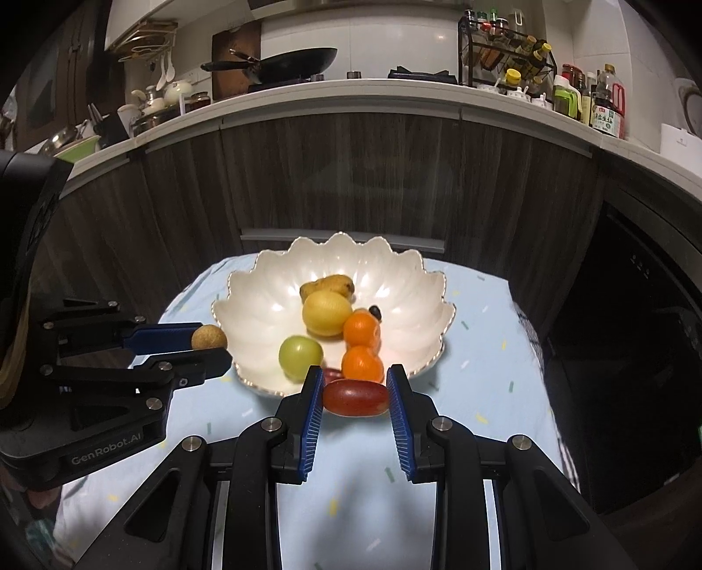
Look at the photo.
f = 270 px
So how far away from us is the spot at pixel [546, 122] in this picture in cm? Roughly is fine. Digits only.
37
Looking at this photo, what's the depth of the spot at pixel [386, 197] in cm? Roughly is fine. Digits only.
60
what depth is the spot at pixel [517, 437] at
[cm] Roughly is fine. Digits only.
6
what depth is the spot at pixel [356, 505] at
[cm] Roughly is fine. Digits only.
19
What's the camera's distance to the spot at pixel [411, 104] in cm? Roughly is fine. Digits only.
45
